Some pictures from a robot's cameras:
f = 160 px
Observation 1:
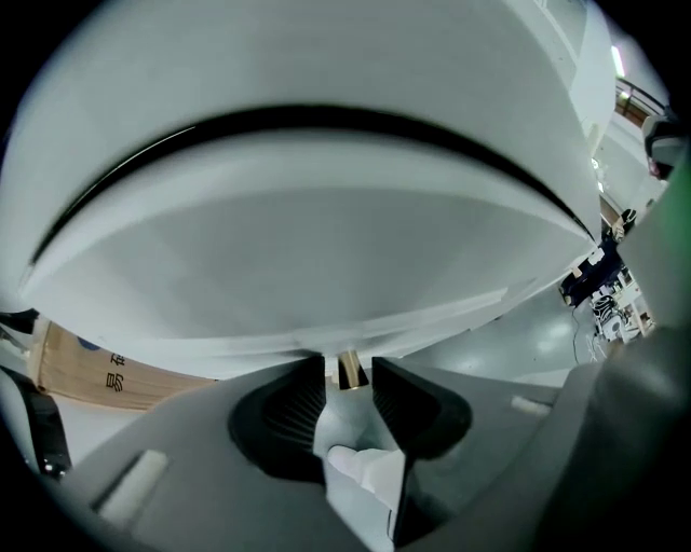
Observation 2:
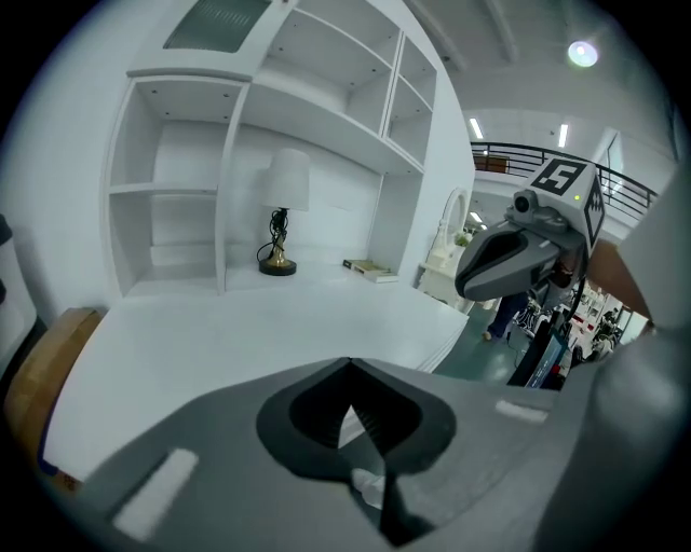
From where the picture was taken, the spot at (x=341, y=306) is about 17 inches away.
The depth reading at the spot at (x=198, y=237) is 17 inches.
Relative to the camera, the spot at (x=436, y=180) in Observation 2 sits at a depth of 43 inches.
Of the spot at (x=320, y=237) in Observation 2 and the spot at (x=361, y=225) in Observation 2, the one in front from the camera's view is the spot at (x=320, y=237) in Observation 2.
